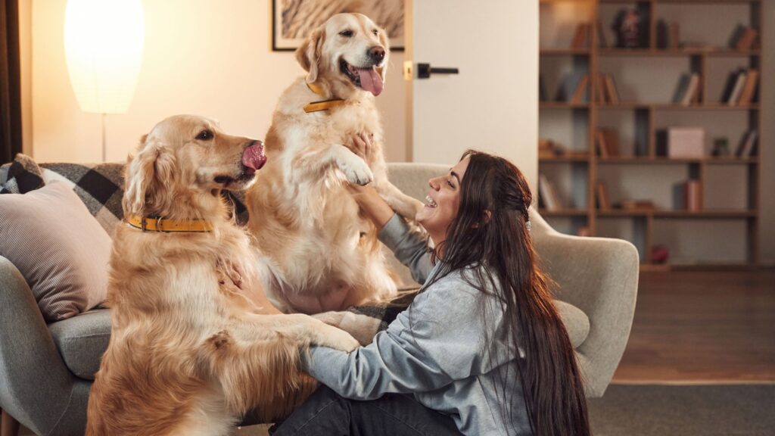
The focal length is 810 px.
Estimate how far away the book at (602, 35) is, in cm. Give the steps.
Endpoints: (597, 18), (604, 47)
Actual span ≈ 25.1 cm
Span in pixels = sqrt((604 - 597)^2 + (47 - 18)^2) = 30 px
Depth = focal length * actual span / span in pixels = 810 * 25.1 / 30 = 677.7 cm
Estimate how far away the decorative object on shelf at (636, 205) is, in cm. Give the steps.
Endpoints: (617, 205), (655, 205)
Actual span ≈ 33.2 cm
Span in pixels = 655 - 617 = 38 px
Depth = focal length * actual span / span in pixels = 810 * 33.2 / 38 = 707.7 cm
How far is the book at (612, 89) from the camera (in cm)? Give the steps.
Endpoints: (606, 74), (615, 103)
Actual span ≈ 25.5 cm
Span in pixels = sqrt((615 - 606)^2 + (103 - 74)^2) = 30 px
Depth = focal length * actual span / span in pixels = 810 * 25.5 / 30 = 688.5 cm
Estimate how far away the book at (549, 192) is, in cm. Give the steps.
Endpoints: (540, 174), (554, 210)
Actual span ≈ 32.6 cm
Span in pixels = sqrt((554 - 540)^2 + (210 - 174)^2) = 39 px
Depth = focal length * actual span / span in pixels = 810 * 32.6 / 39 = 677.1 cm
